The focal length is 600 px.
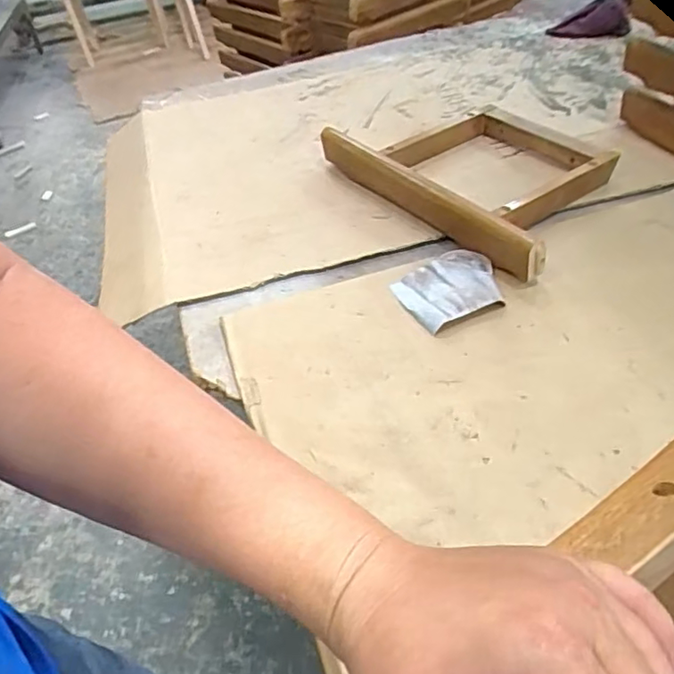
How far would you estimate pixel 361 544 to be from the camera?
22.7 cm

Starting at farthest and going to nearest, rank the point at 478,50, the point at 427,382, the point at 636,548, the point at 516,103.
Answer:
1. the point at 478,50
2. the point at 516,103
3. the point at 427,382
4. the point at 636,548

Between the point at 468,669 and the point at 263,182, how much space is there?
102.8cm

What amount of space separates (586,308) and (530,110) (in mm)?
567

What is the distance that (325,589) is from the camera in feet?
0.716

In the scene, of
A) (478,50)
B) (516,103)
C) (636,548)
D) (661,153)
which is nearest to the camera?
(636,548)

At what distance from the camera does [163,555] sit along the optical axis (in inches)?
50.23

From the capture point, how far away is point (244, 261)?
933 millimetres

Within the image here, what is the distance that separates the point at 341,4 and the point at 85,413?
1.725 meters

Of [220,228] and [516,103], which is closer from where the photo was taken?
[220,228]

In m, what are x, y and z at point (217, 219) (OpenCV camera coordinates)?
(-0.209, -0.204, 1.044)

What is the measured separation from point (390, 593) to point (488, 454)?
0.463 metres

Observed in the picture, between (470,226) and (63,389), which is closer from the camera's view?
(63,389)

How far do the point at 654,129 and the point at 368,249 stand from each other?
21.63 inches

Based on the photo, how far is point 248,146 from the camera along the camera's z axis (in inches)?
48.31

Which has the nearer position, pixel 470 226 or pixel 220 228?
pixel 470 226

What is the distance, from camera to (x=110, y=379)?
256 mm

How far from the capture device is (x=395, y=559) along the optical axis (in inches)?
8.71

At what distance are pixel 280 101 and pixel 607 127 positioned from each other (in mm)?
709

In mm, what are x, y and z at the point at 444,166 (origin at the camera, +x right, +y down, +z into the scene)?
(191, -303, 1067)

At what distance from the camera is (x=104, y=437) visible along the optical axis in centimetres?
24.5

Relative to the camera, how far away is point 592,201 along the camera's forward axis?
93.2 cm

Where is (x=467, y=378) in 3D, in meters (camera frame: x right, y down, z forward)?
(0.155, 0.049, 0.710)
